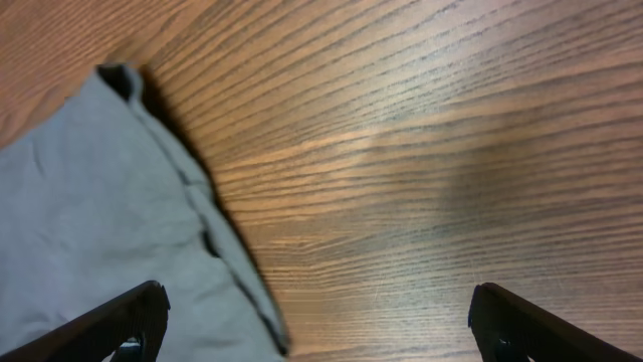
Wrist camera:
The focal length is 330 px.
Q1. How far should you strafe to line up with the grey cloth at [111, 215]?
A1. Something like 20.7 centimeters left.

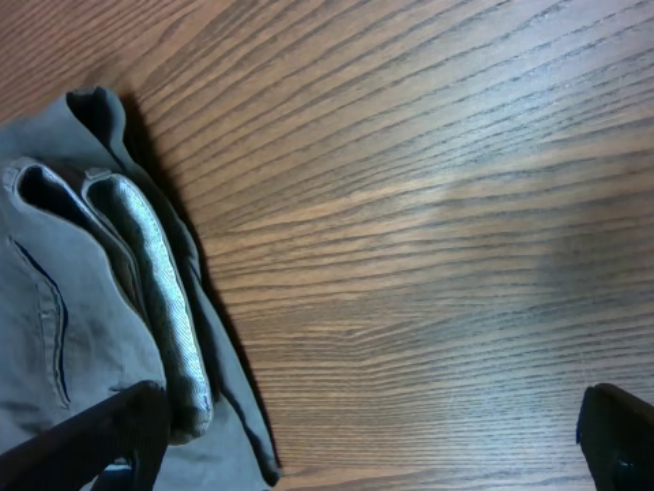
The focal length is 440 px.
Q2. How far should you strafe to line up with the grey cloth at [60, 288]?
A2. Something like 20.5 centimeters left.

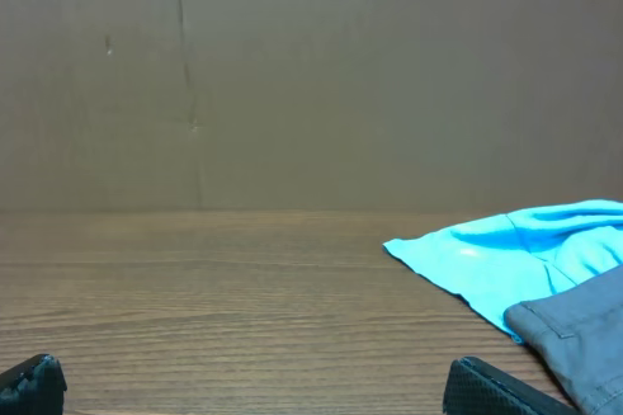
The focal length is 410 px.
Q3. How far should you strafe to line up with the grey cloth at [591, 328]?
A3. Something like 26.7 centimeters right.

